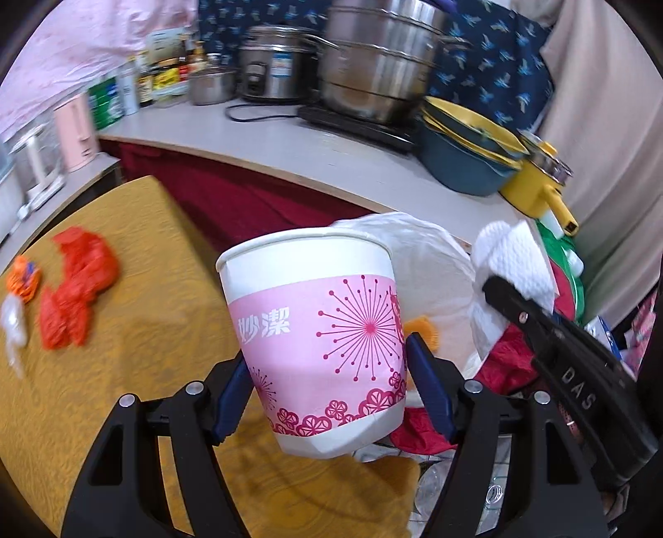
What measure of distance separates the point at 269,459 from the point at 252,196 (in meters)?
0.560

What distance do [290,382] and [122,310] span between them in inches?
10.55

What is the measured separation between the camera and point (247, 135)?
0.463 m

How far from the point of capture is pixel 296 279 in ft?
0.281

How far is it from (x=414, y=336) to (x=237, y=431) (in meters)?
0.176

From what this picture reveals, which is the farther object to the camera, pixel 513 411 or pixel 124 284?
pixel 124 284

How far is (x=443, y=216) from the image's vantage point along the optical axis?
14.74 inches

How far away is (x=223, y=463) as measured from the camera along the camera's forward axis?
153 mm

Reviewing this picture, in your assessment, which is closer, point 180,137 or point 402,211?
point 402,211

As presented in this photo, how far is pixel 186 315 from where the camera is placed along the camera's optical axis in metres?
0.235

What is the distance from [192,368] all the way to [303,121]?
575 mm

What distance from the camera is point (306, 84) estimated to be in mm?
617

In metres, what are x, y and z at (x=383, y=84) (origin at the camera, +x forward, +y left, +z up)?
(0.410, -0.104, 0.373)

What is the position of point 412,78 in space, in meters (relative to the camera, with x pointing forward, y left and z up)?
(0.402, -0.166, 0.397)

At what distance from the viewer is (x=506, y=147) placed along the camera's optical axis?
32.9 cm

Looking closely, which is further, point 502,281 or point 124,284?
point 124,284

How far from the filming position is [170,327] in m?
0.222
